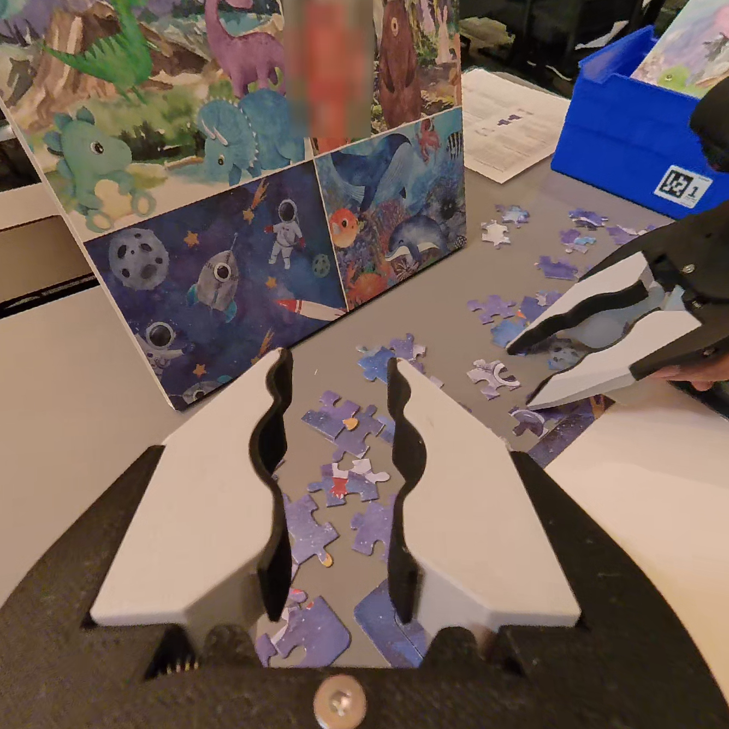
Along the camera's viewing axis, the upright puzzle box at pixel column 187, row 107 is 238 millimeters out.
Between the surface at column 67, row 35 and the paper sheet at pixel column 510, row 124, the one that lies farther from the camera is the paper sheet at pixel column 510, row 124.
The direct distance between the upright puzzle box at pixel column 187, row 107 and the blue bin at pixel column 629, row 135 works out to 442 millimeters.
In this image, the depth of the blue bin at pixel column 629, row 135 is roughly 479 millimeters.
